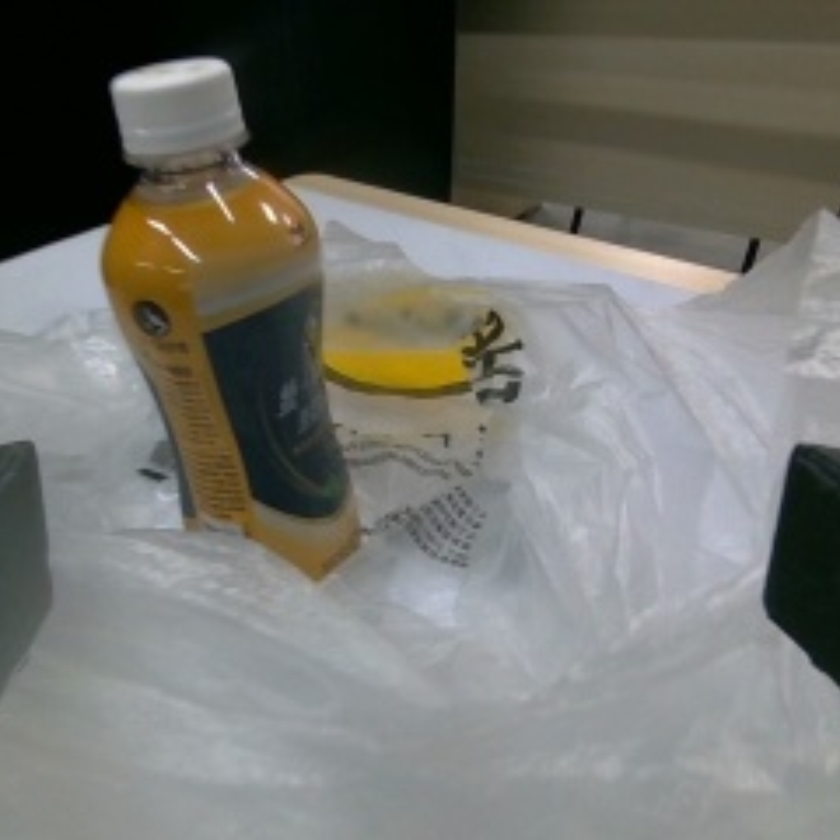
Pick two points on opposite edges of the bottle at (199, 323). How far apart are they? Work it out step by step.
Actual span ≈ 5.2 cm
Edge pixels: (124, 334), (318, 308)
Span in the image = sqrt((318 - 124)^2 + (334 - 308)^2) = 196 px
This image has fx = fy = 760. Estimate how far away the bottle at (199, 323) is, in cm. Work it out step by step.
Depth = focal length * actual span / span in the image = 760 * 5.2 / 196 = 20.2 cm
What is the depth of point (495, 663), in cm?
22.5
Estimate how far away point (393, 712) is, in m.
0.21
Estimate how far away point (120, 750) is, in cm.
21.9
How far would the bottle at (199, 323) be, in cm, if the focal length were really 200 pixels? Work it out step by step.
Depth = focal length * actual span / span in the image = 200 * 5.2 / 196 = 5.3 cm
